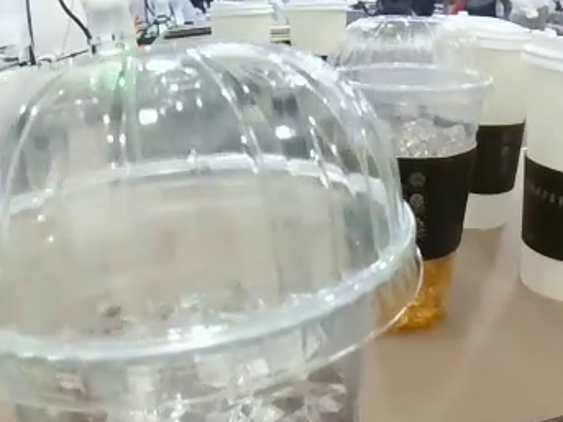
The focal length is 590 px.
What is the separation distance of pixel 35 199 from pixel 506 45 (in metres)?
0.403

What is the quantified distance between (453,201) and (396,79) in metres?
0.074

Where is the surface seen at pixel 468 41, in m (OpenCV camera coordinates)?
(0.097, -0.090, 0.293)

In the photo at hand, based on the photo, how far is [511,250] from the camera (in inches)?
17.19

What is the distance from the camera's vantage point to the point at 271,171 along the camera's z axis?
0.083 m

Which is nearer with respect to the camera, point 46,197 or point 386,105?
point 46,197

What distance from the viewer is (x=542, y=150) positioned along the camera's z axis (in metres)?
0.342

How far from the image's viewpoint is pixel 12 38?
90.67 inches

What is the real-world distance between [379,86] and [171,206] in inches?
8.40

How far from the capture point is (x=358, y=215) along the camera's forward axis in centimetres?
8.7

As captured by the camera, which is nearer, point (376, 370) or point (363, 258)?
point (363, 258)

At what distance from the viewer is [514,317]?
1.143 ft

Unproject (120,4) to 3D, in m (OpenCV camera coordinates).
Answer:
(-0.697, -0.930, 2.473)

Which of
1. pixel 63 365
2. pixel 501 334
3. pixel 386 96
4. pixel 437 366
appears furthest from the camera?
pixel 501 334

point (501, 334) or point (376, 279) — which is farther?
point (501, 334)

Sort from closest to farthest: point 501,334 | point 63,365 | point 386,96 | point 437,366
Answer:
point 63,365, point 386,96, point 437,366, point 501,334

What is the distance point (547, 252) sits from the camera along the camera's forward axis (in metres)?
0.359

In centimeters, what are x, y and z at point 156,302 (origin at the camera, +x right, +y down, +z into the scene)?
(-1.7, 1.2, 7.8)

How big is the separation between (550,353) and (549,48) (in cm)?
17.8

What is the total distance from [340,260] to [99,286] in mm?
34

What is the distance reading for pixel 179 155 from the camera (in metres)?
0.081

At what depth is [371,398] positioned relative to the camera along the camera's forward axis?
286mm
